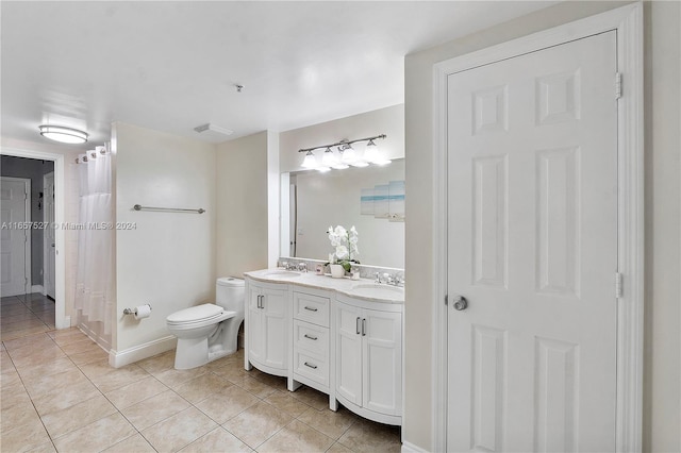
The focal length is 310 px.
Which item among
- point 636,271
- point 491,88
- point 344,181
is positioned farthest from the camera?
point 344,181

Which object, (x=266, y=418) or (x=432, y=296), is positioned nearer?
(x=432, y=296)

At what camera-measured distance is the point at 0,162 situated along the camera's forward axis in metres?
4.86

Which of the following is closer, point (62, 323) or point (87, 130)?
point (87, 130)

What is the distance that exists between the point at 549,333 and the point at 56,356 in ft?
13.5

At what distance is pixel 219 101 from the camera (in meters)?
2.38

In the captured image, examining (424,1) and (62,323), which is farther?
(62,323)

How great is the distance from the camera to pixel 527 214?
1405mm

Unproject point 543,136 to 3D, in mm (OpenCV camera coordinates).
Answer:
(887, -394, 1365)

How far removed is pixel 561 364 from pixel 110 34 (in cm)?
259

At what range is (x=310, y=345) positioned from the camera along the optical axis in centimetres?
228

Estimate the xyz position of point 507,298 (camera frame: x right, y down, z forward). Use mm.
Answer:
(774, 334, 1450)

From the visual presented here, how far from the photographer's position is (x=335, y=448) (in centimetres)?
184

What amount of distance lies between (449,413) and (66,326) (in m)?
4.53

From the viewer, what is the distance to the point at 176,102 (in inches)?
94.9

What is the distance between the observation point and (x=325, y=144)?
2.88m

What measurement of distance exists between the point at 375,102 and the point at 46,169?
5.62 metres

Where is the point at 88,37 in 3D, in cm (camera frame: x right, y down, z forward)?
(-126, -94, 156)

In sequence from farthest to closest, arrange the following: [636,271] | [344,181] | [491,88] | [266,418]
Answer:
[344,181], [266,418], [491,88], [636,271]

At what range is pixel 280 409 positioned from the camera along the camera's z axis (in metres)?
2.21

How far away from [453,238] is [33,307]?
594 centimetres

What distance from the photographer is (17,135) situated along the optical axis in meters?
3.25

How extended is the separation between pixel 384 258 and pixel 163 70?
198cm
